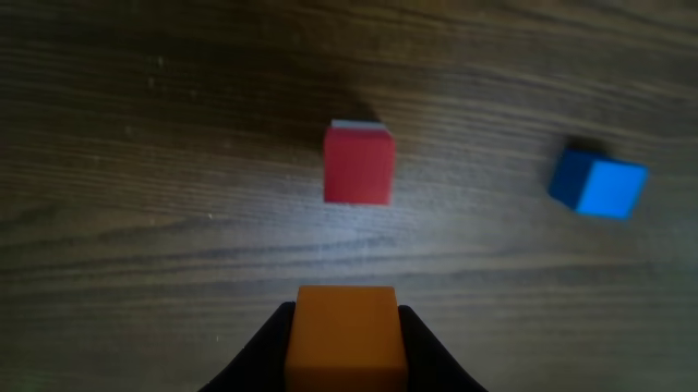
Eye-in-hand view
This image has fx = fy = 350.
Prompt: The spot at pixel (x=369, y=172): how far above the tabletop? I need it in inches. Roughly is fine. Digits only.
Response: 2

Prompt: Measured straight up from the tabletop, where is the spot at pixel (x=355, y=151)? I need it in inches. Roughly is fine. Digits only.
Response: 2

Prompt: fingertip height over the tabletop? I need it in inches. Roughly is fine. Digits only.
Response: 4

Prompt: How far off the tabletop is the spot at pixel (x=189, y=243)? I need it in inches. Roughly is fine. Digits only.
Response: 0

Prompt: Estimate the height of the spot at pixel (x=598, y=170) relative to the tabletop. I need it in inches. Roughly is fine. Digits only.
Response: 1

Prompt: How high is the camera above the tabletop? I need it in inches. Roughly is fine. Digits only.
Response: 7

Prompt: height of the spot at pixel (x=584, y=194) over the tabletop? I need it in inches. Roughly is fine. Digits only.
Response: 1

